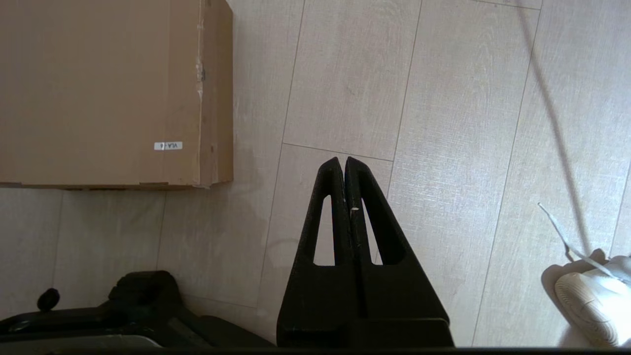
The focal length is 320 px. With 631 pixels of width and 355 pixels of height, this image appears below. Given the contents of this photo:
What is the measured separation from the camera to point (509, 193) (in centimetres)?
56.8

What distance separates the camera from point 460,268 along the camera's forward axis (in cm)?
57.5

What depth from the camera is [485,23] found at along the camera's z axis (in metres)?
0.558

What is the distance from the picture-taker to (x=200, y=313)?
0.602 meters

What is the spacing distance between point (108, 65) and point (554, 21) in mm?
734

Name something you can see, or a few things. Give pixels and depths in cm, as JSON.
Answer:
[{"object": "shoebox", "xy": [98, 91], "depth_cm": 45.6}, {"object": "white sneaker", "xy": [594, 295], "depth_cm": 48.1}]

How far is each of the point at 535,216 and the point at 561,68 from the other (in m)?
0.265

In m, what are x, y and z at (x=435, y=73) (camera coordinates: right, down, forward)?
(0.211, -0.189, 0.565)

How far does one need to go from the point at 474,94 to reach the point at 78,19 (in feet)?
2.117

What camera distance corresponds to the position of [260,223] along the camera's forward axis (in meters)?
0.591

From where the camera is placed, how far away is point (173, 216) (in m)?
0.600

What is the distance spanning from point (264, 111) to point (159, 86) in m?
0.184

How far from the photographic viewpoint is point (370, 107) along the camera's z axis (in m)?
0.573

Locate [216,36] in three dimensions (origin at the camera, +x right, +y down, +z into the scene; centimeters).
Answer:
(-15.8, -22.4, 49.9)

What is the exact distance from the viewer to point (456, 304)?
1.889 feet
